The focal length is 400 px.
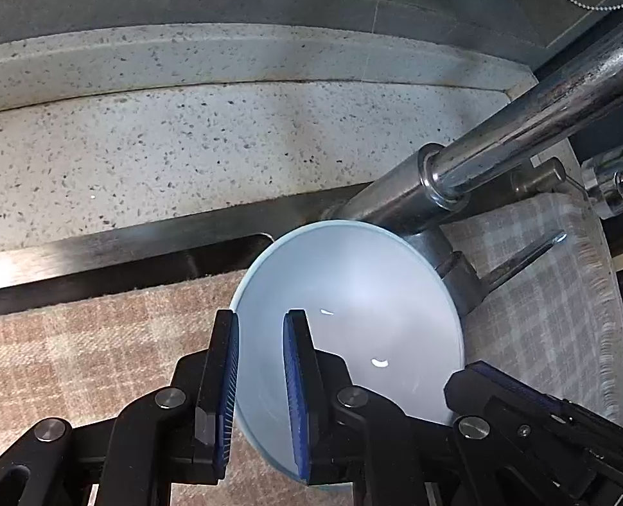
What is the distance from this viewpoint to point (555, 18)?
35.9cm

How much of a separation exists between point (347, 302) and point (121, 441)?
0.419ft

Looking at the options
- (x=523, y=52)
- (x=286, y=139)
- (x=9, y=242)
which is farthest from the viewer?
(x=523, y=52)

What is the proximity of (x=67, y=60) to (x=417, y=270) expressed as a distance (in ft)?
0.715

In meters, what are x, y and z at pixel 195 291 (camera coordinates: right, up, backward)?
(-0.054, -0.019, -0.179)

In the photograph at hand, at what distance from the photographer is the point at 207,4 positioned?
19.2 cm

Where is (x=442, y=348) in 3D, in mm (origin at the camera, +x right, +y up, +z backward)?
(61, -45, -172)

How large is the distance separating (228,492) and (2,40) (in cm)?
26.5

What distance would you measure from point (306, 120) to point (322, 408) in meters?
0.240

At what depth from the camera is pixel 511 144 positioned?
13.7 cm

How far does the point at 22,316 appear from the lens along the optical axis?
0.462 feet

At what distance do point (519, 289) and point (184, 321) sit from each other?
0.857 ft

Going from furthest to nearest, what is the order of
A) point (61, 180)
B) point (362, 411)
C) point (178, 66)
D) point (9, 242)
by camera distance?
point (178, 66) → point (61, 180) → point (9, 242) → point (362, 411)

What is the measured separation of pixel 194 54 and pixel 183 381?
204mm

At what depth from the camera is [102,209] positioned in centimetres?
20.1

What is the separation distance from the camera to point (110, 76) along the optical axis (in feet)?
0.665

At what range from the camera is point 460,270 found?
205 millimetres

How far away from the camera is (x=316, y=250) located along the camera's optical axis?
6.41 inches

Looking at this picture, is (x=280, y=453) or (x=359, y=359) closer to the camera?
(x=280, y=453)

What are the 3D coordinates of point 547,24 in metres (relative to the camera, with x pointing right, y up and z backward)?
(0.310, 0.273, -0.371)

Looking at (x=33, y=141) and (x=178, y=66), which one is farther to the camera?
(x=178, y=66)

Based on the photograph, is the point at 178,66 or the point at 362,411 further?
the point at 178,66

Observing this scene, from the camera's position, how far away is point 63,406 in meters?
0.140
